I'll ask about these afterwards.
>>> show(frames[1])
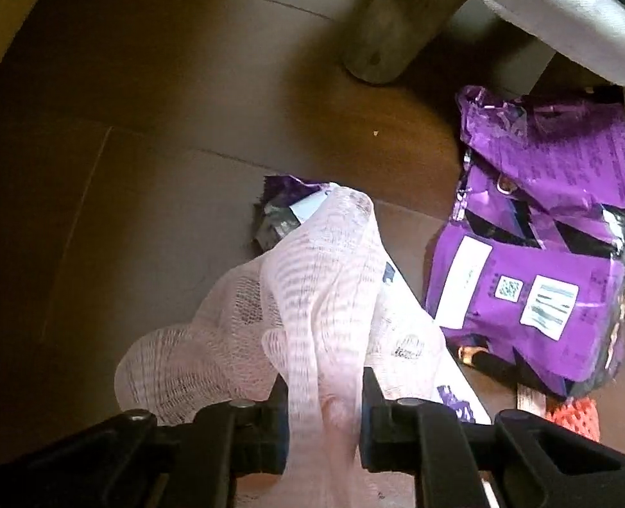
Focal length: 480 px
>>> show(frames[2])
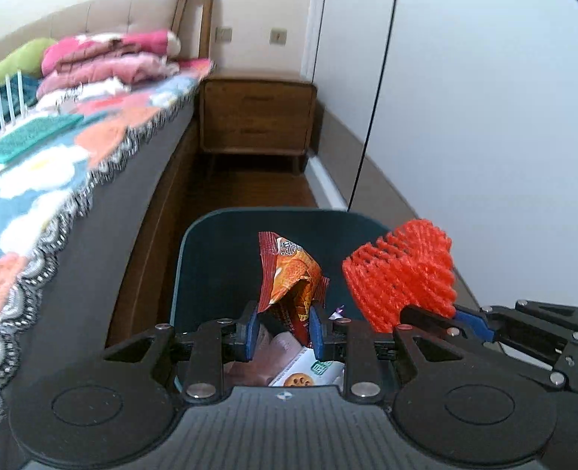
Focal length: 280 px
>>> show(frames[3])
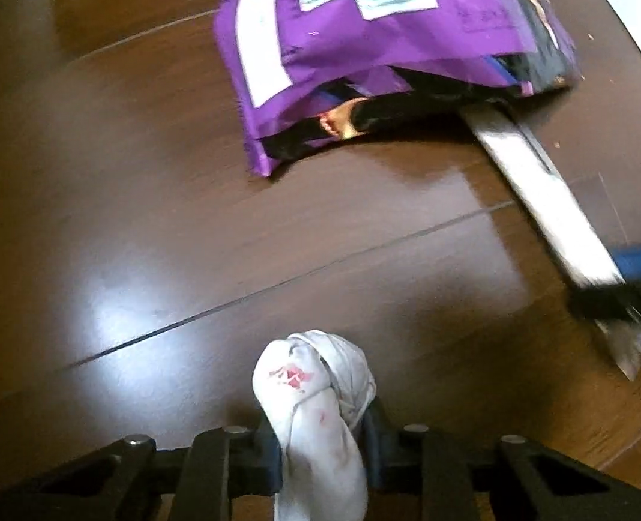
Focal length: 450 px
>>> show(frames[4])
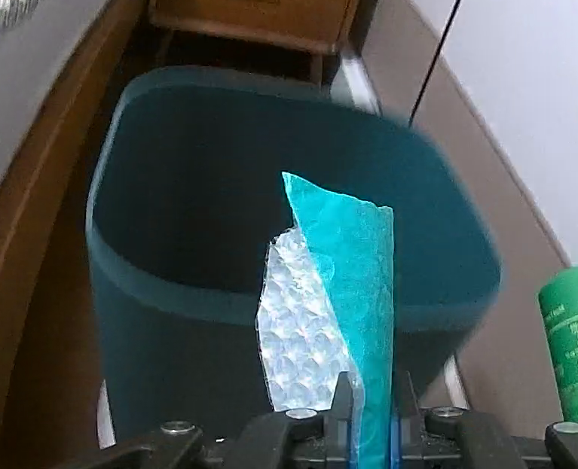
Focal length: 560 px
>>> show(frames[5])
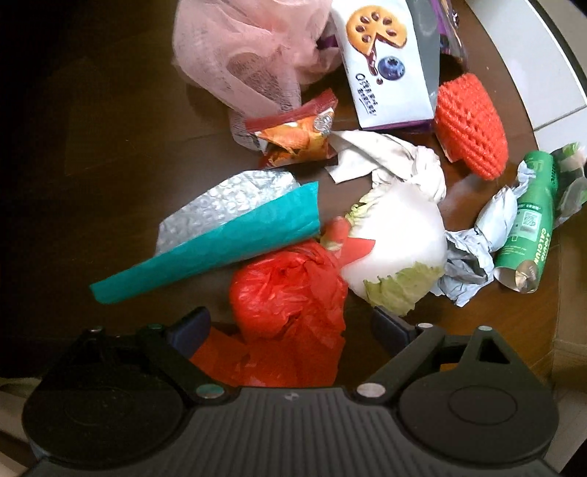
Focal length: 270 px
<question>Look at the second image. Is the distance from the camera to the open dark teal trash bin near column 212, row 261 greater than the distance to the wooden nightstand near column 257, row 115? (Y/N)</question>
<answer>N.</answer>
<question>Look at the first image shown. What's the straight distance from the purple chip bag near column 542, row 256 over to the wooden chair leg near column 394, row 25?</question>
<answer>They're about 17.1 cm apart.</answer>
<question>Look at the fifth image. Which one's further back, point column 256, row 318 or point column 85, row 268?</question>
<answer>Point column 85, row 268 lies farther out.</answer>
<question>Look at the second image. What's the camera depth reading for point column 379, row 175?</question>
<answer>67.5 cm, roughly.</answer>
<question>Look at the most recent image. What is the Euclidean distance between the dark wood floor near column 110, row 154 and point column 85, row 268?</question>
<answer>I get 9.4 cm.</answer>
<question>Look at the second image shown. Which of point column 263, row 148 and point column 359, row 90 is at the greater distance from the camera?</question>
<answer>Probably point column 263, row 148.</answer>
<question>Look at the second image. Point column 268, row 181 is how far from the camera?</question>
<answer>Roughly 121.9 cm.</answer>
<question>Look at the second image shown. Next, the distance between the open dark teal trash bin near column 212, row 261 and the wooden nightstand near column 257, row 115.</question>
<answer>Roughly 94.9 cm.</answer>
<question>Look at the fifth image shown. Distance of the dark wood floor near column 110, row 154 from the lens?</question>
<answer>It's about 18.0 cm away.</answer>
